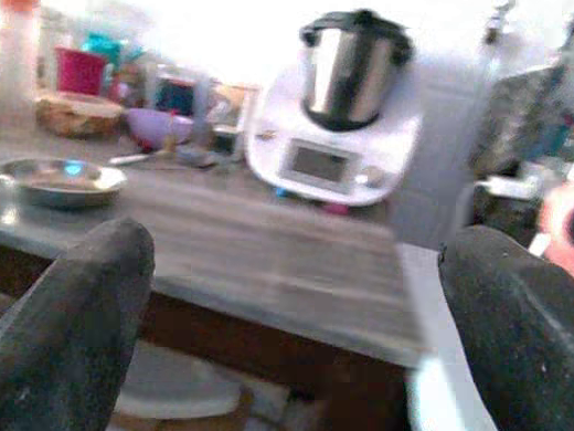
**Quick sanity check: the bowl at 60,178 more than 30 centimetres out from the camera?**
yes

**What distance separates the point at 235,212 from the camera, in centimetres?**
Measured from the camera, the point at 235,212 is 60.3 centimetres away.

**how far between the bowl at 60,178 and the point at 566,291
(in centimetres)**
The 3D distance between the bowl at 60,178 and the point at 566,291 comes to 56.8 centimetres.

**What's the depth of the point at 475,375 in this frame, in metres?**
Looking through the camera, the point at 475,375 is about 0.087 metres away.

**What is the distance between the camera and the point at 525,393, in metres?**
The distance between the lens and the point at 525,393 is 0.071 metres.

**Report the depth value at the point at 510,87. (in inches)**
The estimated depth of the point at 510,87 from the camera is 34.6 inches.

